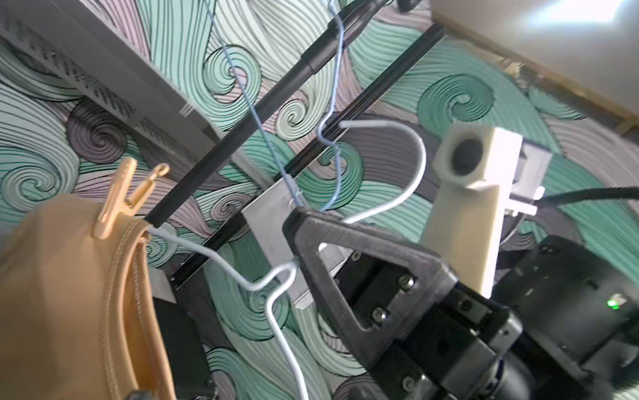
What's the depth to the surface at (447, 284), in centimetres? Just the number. 18.4
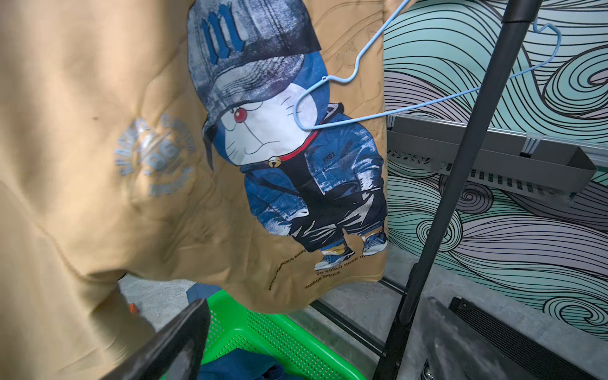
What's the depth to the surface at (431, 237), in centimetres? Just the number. 35.4
